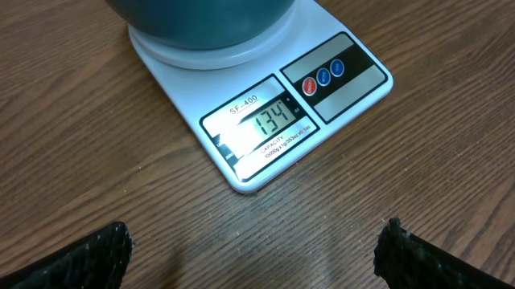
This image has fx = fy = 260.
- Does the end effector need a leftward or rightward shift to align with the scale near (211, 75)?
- left
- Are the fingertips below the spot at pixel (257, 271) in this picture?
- no
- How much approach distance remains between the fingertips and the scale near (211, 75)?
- 5.1 inches
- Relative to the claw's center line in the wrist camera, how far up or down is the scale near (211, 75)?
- 1.3 inches up
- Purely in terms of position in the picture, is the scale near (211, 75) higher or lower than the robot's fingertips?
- higher
